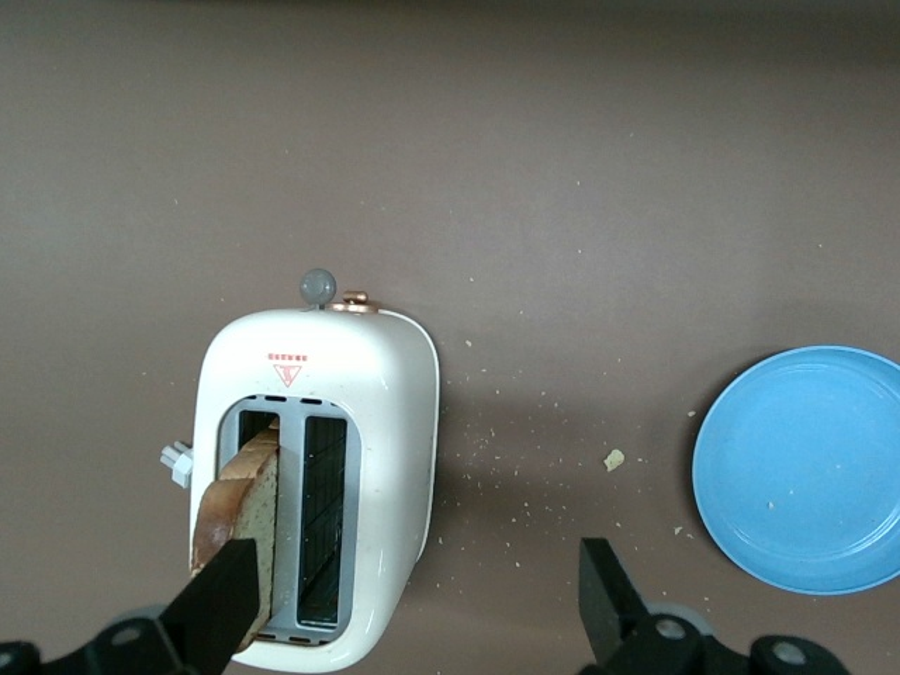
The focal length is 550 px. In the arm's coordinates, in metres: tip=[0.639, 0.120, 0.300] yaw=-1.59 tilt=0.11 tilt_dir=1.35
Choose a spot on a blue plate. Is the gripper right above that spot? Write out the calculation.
Blue plate: at (807, 473)
Where the gripper would land: (483, 391)
Gap right in the picture ≈ 0.266 m
Gap up in the picture ≈ -0.069 m
Picture right, in the arm's axes = (cos(yaw), sin(yaw)) = (cos(-1.59), sin(-1.59)) = (-0.019, -1.000)
Picture up, in the arm's axes = (-sin(yaw), cos(yaw)) = (1.000, -0.019)
Move = gap right × picture right + gap up × picture up = 0.266 × (-0.019, -1.000) + (-0.069) × (1.000, -0.019) = (-0.074, -0.265) m
Goal = tip + move = (0.639, 0.120) + (-0.074, -0.265) = (0.565, -0.145) m
Distance to move = √((-0.074)² + (-0.265)²) = 0.275 m
Lined up (within 0.02 m)? 0.275 ≥ 0.02, so no
